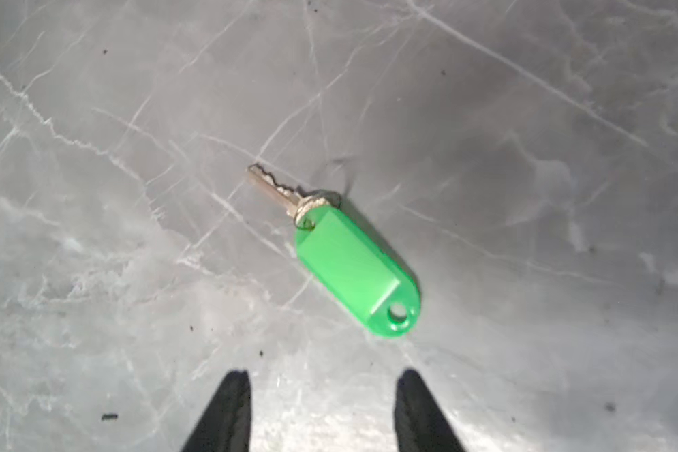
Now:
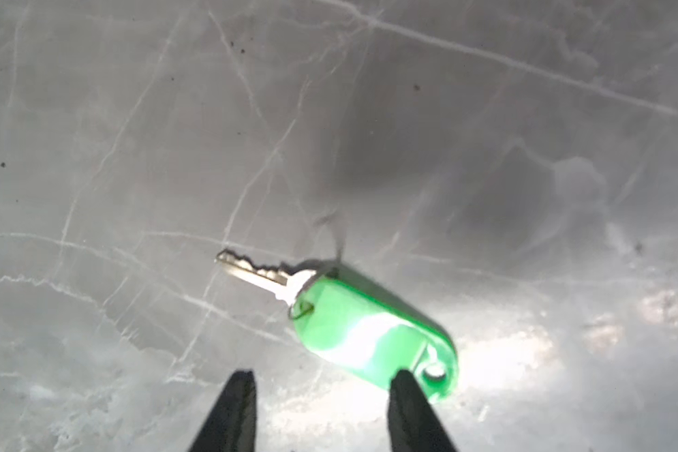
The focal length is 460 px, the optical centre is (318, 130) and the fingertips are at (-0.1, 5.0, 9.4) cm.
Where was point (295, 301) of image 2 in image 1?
[300, 219]
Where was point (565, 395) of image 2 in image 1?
[503, 363]
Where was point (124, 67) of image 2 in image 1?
[221, 0]
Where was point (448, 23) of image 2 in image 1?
[480, 29]
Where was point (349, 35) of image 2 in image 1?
[401, 19]
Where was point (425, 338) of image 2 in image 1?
[399, 280]
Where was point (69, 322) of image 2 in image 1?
[115, 192]
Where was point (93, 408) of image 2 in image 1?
[110, 269]
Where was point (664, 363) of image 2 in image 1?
[593, 356]
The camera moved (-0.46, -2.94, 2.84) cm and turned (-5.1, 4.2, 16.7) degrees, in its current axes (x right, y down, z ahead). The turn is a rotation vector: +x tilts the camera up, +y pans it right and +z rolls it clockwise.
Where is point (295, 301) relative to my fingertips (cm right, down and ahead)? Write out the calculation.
Same point in image 1: (300, 219)
Lens distortion: small
Corrected for the turn = (300, 219) rotated by (5.1, -4.2, -16.7) degrees = (287, 184)
Parallax in y = 184 - 301 = -117 px
Pixels from centre = 184 - 130 = 54 px
Depth = (focal length · move down - pixels from centre · move ahead) / parallax = (460 · (-2.94) - 54 · 2.84) / (-117) = (-1352.4 - 153.36) / (-117) = -1505.76 / (-117) = 12.9 cm
Right of the camera ≈ -0.6 cm
Down from the camera ≈ 4.5 cm
Offset = (right, down, depth) - fingertips = (-0.6, 4.5, 12.9) - (-0.1, 5.0, 9.4) = (-0.5, -0.5, 3.5) cm
Would closing now pinch that exact spot? no
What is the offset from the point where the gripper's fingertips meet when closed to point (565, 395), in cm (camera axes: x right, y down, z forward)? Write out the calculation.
Same point in image 1: (503, 363)
Lens distortion: small
Corrected for the turn = (503, 363) rotated by (5.1, -4.2, -16.7) degrees = (509, 255)
Parallax in y = 255 - 395 = -140 px
Pixels from centre = 255 - 130 = 125 px
Depth = (focal length · move down - pixels from centre · move ahead) / parallax = (460 · (-2.94) - 125 · 2.84) / (-140) = (-1352.4 - 355) / (-140) = -1707.4 / (-140) = 12.2 cm
Right of the camera ≈ 6.6 cm
Down from the camera ≈ 6.7 cm
Offset = (right, down, depth) - fingertips = (6.6, 6.7, 12.2) - (-0.1, 5.0, 9.4) = (6.7, 1.7, 2.8) cm
Would closing now pinch that exact spot? no
